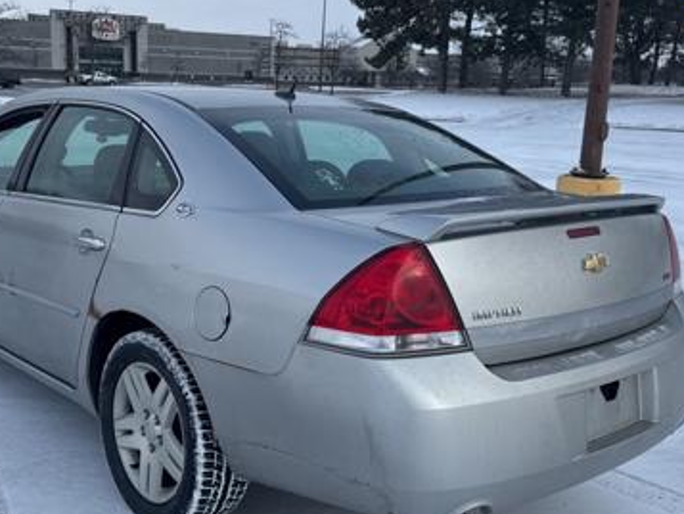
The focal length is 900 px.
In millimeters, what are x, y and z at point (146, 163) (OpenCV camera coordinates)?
(-712, -339, 3225)

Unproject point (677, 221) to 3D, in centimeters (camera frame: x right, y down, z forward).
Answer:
(368, -39, 1016)

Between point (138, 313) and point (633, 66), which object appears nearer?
point (138, 313)

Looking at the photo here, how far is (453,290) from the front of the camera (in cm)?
246

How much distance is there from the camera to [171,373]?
2843mm

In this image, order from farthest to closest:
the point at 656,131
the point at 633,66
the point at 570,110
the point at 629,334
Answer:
1. the point at 633,66
2. the point at 570,110
3. the point at 656,131
4. the point at 629,334

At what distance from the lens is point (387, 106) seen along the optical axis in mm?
4111

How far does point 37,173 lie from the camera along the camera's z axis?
148 inches

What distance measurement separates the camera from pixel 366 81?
78.6m

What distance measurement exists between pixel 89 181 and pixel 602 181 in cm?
920

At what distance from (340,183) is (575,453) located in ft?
3.76

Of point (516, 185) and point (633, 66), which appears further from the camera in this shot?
point (633, 66)

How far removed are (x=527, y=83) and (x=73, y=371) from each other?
2598 inches

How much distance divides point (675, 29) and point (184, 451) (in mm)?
57594

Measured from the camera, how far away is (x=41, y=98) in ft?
13.1

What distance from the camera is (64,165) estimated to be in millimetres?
3663

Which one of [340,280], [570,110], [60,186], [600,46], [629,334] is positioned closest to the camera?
[340,280]

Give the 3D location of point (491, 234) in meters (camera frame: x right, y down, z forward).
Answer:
(0.42, -0.06, 2.57)

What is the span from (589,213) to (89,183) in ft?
6.13

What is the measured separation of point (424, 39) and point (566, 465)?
49.9 m

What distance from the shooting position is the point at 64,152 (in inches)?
146

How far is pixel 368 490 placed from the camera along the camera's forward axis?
2431 millimetres

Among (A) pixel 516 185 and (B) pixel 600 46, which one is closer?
(A) pixel 516 185
